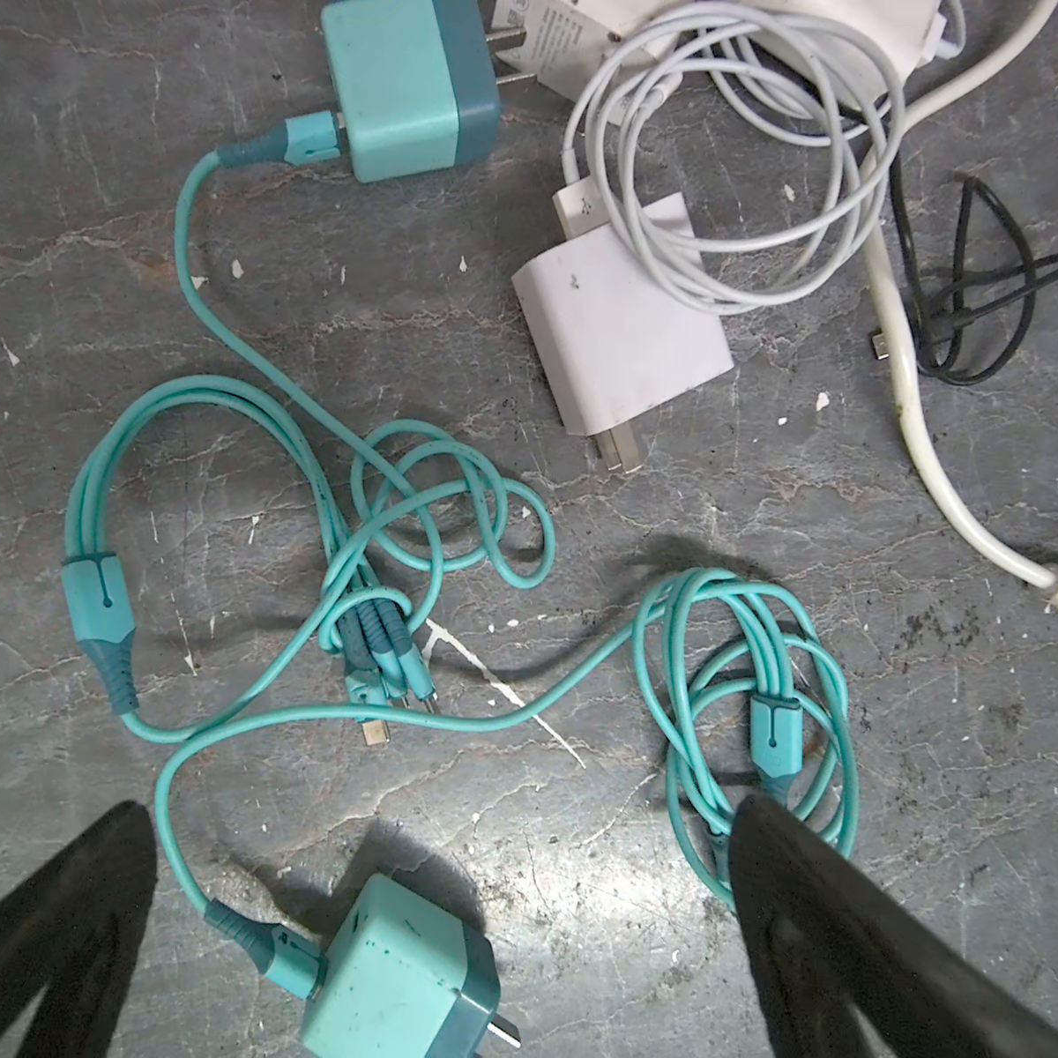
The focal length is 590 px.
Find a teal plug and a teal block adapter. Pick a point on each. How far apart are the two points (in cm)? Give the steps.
Teal plug: at (406, 49), depth ~ 17.1 cm
Teal block adapter: at (401, 989), depth ~ 16.4 cm
Offset in the image plane ~ 24.9 cm
Depth offset = 17.1 - 16.4 = 0.7 cm
Distance = sqrt(offset in the image plane**2 + depth offset**2) = sqrt(24.9**2 + 0.7**2) = 24.9 cm
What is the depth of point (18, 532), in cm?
18.4
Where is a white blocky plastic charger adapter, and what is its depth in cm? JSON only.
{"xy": [624, 346], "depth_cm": 17.0}
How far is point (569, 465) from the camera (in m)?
0.200
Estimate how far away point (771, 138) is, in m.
0.209
